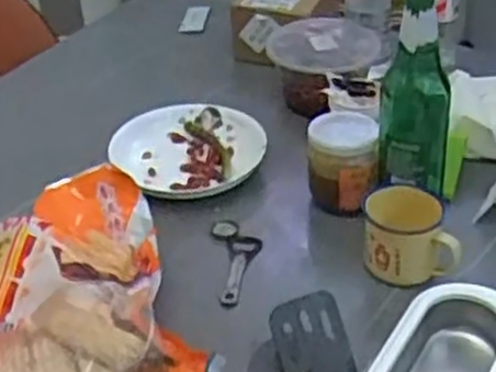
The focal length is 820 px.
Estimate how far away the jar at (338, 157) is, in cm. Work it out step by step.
Edge pixels: (342, 111), (342, 216)
Physical span ≈ 11.1 cm
Span in the image = 216 - 111 = 105 px
Distance from the camera = focal length * physical span / span in the image = 820 * 11.1 / 105 = 86.7 cm
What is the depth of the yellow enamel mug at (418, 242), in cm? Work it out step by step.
Edge pixels: (412, 186), (412, 286)
Physical span ≈ 9.6 cm
Span in the image = 286 - 186 = 100 px
Distance from the camera = focal length * physical span / span in the image = 820 * 9.6 / 100 = 78.7 cm
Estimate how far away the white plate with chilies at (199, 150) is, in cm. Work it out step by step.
Edge pixels: (106, 151), (266, 151)
Physical span ≈ 18.5 cm
Span in the image = 266 - 106 = 160 px
Distance from the camera = focal length * physical span / span in the image = 820 * 18.5 / 160 = 94.8 cm
